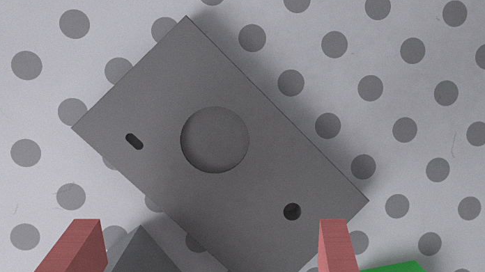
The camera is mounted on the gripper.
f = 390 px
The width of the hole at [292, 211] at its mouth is 10 millimetres.
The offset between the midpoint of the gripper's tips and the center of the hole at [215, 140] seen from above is 34 millimetres.
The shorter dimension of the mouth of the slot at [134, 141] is 5 millimetres.
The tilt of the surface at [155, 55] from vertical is 90 degrees.
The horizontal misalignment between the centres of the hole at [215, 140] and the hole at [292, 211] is 57 millimetres.
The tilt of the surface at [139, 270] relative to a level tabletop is 90 degrees.
